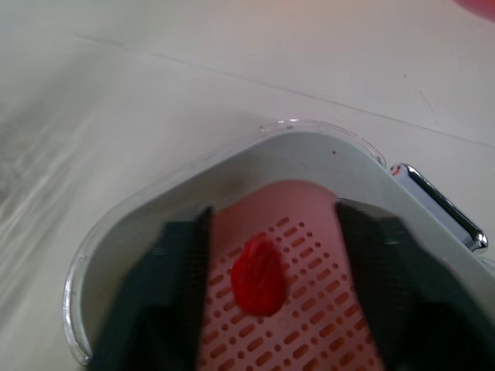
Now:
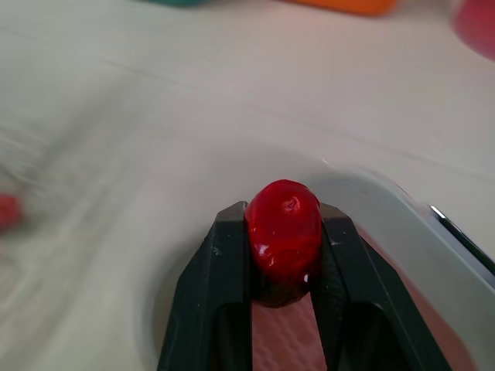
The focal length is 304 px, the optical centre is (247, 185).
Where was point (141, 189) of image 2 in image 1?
[84, 155]
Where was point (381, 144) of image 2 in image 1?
[354, 98]
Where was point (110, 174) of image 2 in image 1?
[49, 139]
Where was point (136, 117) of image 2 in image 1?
[82, 79]
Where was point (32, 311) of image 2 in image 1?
out of view
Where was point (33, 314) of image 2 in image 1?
out of view
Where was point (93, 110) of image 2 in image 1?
[34, 73]
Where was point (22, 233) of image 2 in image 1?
out of view
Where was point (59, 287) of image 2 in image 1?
out of view
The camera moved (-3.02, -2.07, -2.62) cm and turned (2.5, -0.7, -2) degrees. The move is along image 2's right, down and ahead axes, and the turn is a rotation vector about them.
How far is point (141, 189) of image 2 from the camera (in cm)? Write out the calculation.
In image 1: (84, 155)
Lens distortion: small
With the camera's turn undone = (84, 155) rotated by (-2.5, 0.7, 2) degrees = (90, 163)
Shift in x = 90 - 141 = -51 px
Pixels from centre = 90 - 247 = -157 px
Depth = (focal length * move right - pixels from centre * move ahead) / shift = (304 * (-3.02) - (-157) * (-2.62)) / (-51) = (-918.08 - 411.34) / (-51) = -1329.42 / (-51) = 26.1 cm
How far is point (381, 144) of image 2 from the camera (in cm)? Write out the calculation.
In image 1: (354, 98)
Lens distortion: small
With the camera's turn undone = (354, 98) rotated by (-2.5, 0.7, 2) degrees = (360, 116)
Shift in y = 116 - 144 = -28 px
Pixels from centre = 116 - 185 = -69 px
Depth = (focal length * move down - pixels from centre * move ahead) / shift = (304 * (-2.07) - (-69) * (-2.62)) / (-28) = (-629.28 - 180.78) / (-28) = -810.06 / (-28) = 28.9 cm
